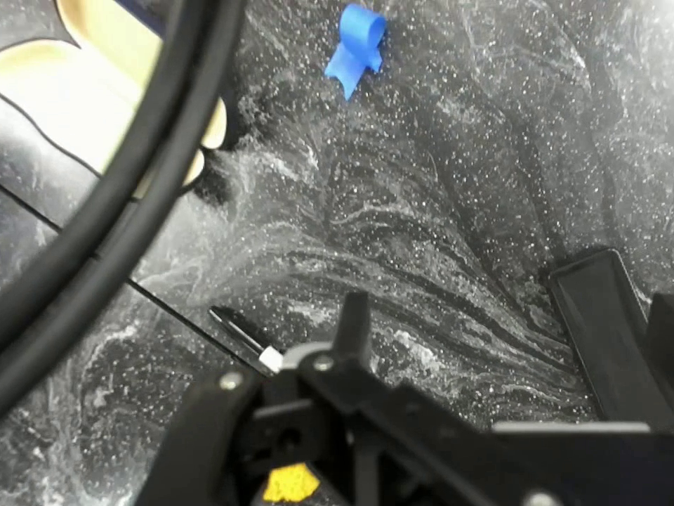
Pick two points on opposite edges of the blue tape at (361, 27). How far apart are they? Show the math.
Real size ≈ 3.3 cm
Opposite edges: (336, 47), (381, 60)
Size in pixels = sqrt((381 - 336)^2 + (60 - 47)^2) = 47 px
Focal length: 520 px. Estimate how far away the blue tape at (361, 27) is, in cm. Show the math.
Depth = focal length * real size / size in pixels = 520 * 3.3 / 47 = 36.5 cm
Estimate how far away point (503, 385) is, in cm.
36.5
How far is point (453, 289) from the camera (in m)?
0.363
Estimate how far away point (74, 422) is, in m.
0.394
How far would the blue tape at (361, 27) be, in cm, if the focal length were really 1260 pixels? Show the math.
Depth = focal length * real size / size in pixels = 1260 * 3.3 / 47 = 88.5 cm
